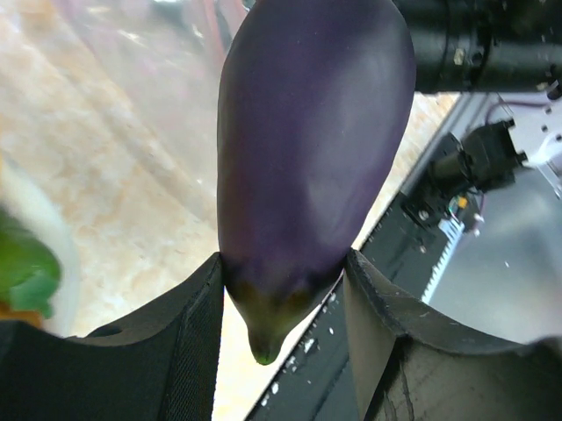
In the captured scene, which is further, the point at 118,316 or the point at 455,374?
the point at 118,316

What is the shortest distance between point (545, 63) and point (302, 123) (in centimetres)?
19.4

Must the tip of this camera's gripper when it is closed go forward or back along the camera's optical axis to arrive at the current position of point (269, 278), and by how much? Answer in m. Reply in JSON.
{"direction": "back", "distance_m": 0.022}

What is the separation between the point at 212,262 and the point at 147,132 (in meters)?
0.333

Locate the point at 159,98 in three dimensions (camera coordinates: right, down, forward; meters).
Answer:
(-0.140, -0.129, 0.440)

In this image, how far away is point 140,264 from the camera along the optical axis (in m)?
0.383

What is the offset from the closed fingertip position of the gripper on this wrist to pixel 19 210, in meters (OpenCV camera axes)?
(-0.155, -0.020, 0.072)

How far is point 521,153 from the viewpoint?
468mm

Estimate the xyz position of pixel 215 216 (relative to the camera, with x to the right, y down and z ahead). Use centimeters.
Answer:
(-7.4, 0.7, 43.3)

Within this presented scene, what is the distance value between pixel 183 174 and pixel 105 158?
0.081m

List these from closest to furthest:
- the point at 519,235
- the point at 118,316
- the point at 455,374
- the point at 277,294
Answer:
the point at 455,374, the point at 277,294, the point at 118,316, the point at 519,235

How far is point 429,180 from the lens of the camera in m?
0.594

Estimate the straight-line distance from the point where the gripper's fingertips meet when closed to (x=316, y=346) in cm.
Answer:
33.1

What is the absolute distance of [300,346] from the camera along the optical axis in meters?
0.438

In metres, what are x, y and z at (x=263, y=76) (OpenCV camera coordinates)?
(-0.005, -0.039, 0.112)

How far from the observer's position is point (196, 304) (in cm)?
9.5

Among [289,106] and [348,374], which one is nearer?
[289,106]

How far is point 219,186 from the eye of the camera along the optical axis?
0.434 feet

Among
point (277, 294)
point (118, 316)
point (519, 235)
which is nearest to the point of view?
point (277, 294)

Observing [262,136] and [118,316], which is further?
[118,316]

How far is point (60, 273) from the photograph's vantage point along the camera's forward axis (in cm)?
18.9

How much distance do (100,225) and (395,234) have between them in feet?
1.262

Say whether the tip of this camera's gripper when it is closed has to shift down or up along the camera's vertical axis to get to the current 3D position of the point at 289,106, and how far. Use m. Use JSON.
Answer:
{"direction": "up", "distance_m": 0.050}

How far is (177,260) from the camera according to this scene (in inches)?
15.79

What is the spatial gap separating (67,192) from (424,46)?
33.8cm

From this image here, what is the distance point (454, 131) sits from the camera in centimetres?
67.2

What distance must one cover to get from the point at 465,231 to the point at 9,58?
64.8cm
